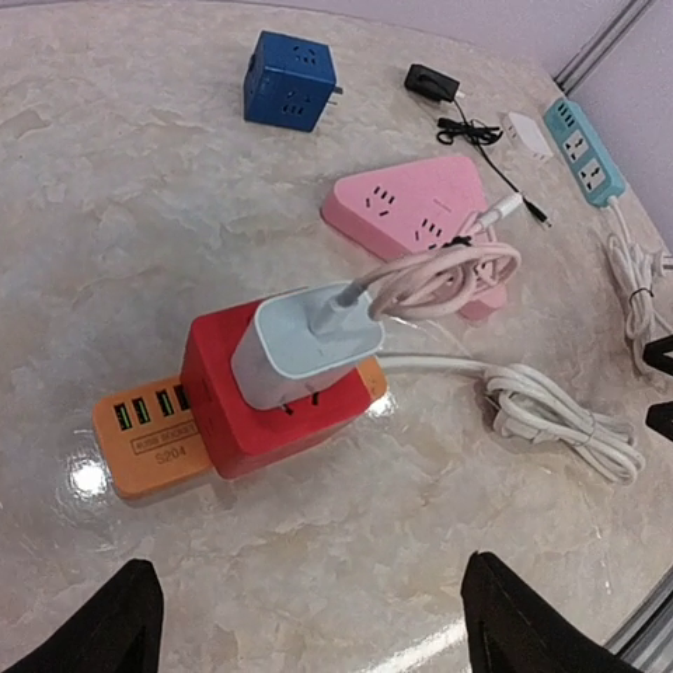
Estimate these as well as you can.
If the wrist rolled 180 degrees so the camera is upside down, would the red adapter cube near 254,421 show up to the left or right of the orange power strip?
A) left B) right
A)
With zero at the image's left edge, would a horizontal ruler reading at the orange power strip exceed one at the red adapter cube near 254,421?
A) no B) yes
A)
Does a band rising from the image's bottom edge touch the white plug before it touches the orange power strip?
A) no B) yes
A)
